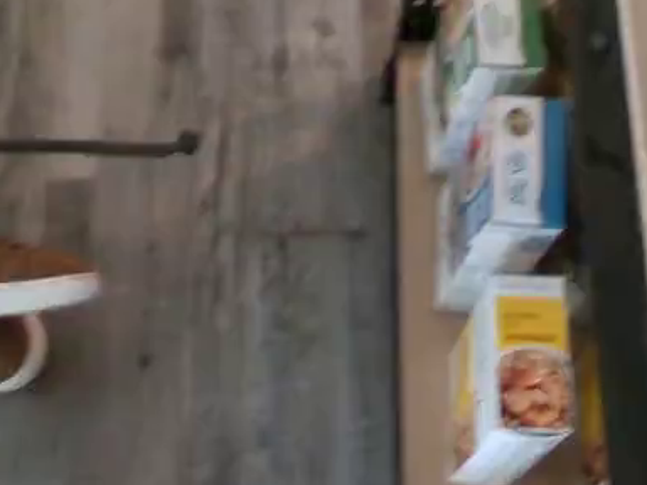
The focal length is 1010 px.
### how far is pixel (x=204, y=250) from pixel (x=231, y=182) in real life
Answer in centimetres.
9.3 centimeters

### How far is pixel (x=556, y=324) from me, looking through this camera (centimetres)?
83.9 centimeters

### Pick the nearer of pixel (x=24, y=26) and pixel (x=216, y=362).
Pixel (x=216, y=362)

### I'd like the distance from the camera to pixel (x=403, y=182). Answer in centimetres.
112.6 centimeters

